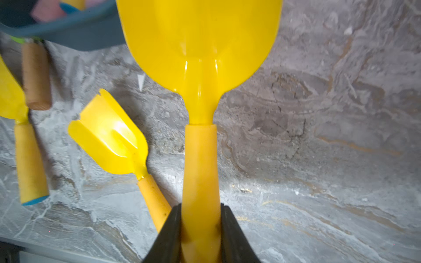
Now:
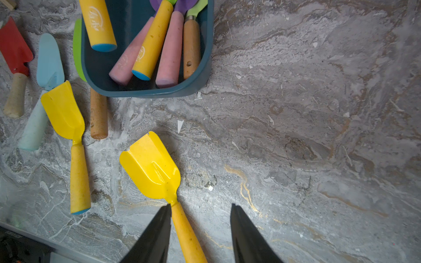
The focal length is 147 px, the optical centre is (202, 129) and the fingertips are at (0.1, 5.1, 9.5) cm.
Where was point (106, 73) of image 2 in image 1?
[27, 13]
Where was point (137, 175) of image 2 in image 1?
[95, 150]
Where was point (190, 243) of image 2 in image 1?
[165, 219]
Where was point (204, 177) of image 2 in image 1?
[177, 141]
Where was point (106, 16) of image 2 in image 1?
out of view
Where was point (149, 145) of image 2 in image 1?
[104, 109]
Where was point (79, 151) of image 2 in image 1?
[24, 131]
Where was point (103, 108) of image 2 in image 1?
[42, 71]
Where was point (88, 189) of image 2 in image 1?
[43, 175]
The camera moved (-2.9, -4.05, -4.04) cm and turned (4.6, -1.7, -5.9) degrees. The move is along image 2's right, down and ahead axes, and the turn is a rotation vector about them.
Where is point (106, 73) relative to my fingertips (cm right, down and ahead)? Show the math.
Same point in image 1: (27, 13)
Lens distortion: small
With the camera's turn undone = (27, 13) rotated by (-4.6, 1.7, 5.9) degrees = (58, 19)
Disparity in y = 19 - 73 = -54 px
Pixels from centre = 19 - 129 = -110 px
Depth = (focal length * move down - pixels from centre * move ahead) / disparity = (147 * (-4.05) - (-110) * (-4.04)) / (-54) = (-595.35 - 444.4) / (-54) = -1039.75 / (-54) = 19.3 cm
Right of the camera: about -12.4 cm
Down from the camera: about -6.9 cm
From the fingertips = (right, down, depth) - fingertips = (-12.4, -6.9, 19.3) - (0.1, 5.1, 9.5) = (-12.5, -12.0, 9.8) cm
Is that point where the fingertips would close? no
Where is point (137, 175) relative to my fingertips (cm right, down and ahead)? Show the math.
Same point in image 1: (95, 150)
Lens distortion: small
With the camera's turn undone = (95, 150) rotated by (-4.6, 1.7, 5.9) degrees = (98, 151)
Disparity in x = 98 - 137 = -39 px
Pixels from centre = 98 - 202 = -104 px
Depth = (focal length * move right - pixels from centre * move ahead) / disparity = (147 * (-2.9) - (-104) * (-4.04)) / (-39) = (-426.3 - 420.16) / (-39) = -846.46 / (-39) = 21.7 cm
Right of the camera: about -9.5 cm
Down from the camera: about 6.3 cm
From the fingertips = (right, down, depth) - fingertips = (-9.5, 6.3, 21.7) - (0.1, 5.1, 9.5) = (-9.6, 1.2, 12.2) cm
Is that point where the fingertips would close? no
